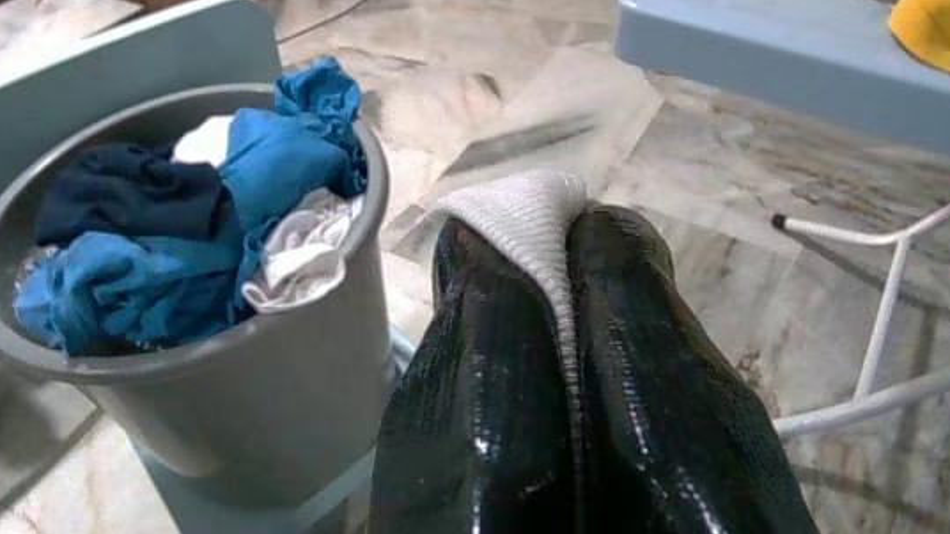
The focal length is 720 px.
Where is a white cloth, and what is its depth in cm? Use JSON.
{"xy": [303, 259], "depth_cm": 48.5}
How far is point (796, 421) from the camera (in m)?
0.913
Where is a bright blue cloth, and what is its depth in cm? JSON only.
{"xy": [114, 291], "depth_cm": 45.1}
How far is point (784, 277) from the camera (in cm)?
119.0
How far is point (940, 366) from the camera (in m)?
1.054
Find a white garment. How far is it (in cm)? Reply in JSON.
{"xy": [204, 144], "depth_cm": 58.4}
